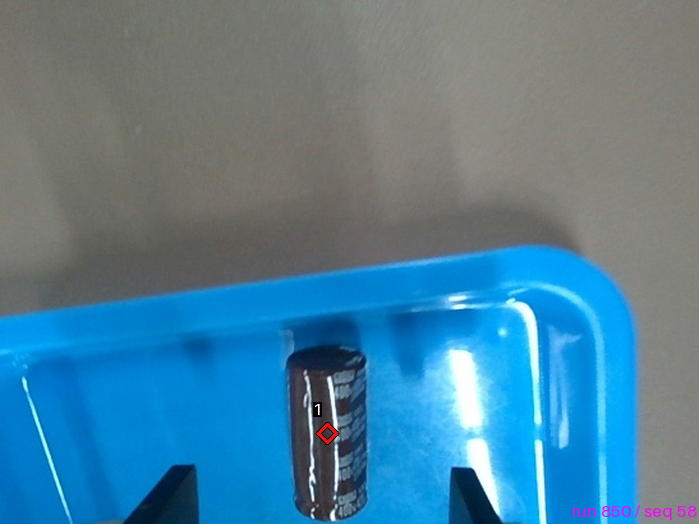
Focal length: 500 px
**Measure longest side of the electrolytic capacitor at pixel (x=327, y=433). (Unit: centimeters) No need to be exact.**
In real life, the electrolytic capacitor at pixel (x=327, y=433) is about 7 cm long.

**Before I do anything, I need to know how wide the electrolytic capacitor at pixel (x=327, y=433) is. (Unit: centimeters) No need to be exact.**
The span of the electrolytic capacitor at pixel (x=327, y=433) from edge to edge is 3 cm.

